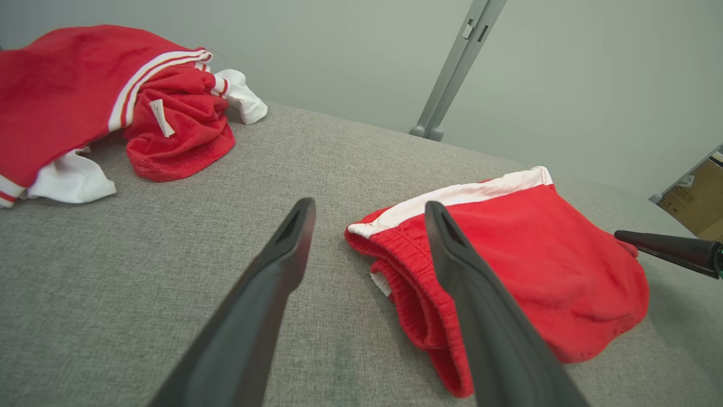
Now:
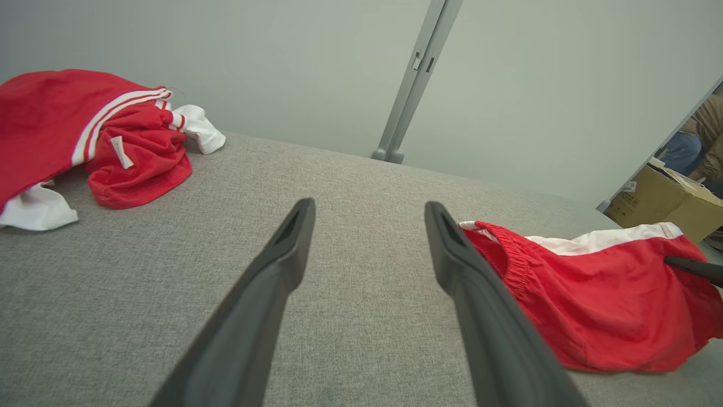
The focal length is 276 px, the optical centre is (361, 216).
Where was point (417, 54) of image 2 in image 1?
[469, 21]
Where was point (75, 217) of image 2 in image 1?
[113, 189]
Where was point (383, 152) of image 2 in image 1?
[421, 130]
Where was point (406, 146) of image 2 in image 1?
[446, 122]
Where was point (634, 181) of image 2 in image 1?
[691, 175]
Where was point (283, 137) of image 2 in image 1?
[318, 110]
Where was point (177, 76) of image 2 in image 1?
[211, 41]
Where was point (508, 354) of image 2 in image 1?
on the gripper
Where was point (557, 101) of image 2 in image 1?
[620, 81]
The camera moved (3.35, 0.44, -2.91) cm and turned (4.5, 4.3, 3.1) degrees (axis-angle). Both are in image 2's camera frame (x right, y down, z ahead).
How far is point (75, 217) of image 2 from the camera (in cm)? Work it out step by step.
Match in image 1: (113, 189)
Lens distortion: too large to triangulate
Depth by eye ≈ 19.5 cm
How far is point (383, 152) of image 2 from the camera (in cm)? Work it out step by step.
Match in image 1: (421, 130)
Lens distortion: small
Without the rotation = (421, 130) rotated by (-4.5, -4.3, -3.1) degrees = (395, 152)
Disparity in x = 395 - 383 = 12 px
Pixels from centre = 395 - 361 = 34 px
Depth = (focal length * move right - pixels from centre * move ahead) / disparity = (276 * 3.35 - 34 * (-2.91)) / 12 = (924.6 - (-98.94)) / 12 = 1023.54 / 12 = 85.3 cm
